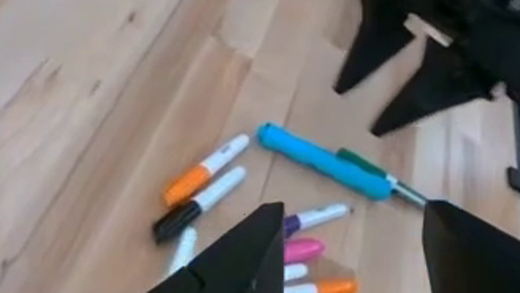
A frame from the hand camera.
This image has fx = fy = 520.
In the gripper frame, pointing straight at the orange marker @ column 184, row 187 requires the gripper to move down.
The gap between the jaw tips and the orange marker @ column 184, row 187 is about 249 mm.
